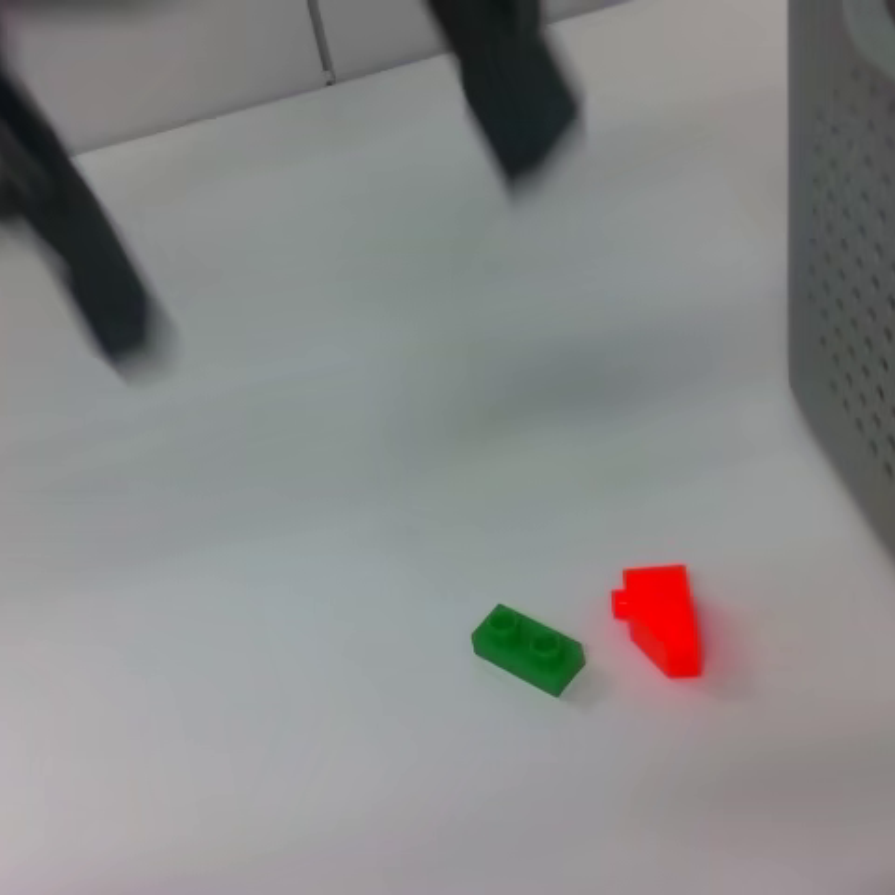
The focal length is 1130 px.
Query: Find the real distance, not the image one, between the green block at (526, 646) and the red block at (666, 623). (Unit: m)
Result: Roughly 0.041 m.
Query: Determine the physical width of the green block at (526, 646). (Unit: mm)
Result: Roughly 18 mm.
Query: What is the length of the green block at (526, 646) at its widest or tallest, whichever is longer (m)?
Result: Roughly 0.033 m.
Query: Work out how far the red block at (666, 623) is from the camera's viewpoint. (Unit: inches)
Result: Roughly 13.0 in.
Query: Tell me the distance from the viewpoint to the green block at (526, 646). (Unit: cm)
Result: Roughly 34.0 cm.
